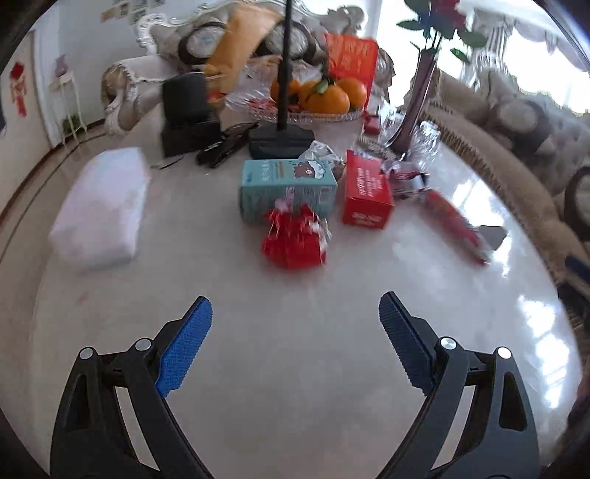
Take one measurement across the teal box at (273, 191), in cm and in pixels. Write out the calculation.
Actual size ≈ 8.4 cm
Edge pixels: (239, 192), (336, 190)
Apparent size = √((336 - 239)² + (192 - 190)²) = 97 px
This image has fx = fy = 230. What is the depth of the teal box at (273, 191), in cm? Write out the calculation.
Distance = focal length · actual size / apparent size = 230 · 8.4 / 97 = 19.9 cm
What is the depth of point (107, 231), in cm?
15.0
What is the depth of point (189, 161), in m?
0.29
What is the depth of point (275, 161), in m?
0.21
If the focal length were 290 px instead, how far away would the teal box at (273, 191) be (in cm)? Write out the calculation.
Distance = focal length · actual size / apparent size = 290 · 8.4 / 97 = 25.1 cm
